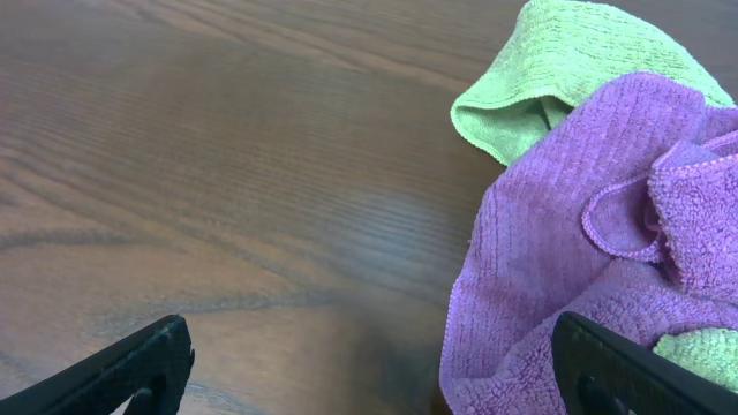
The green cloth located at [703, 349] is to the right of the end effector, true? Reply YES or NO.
YES
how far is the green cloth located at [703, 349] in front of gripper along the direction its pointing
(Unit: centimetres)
4.5
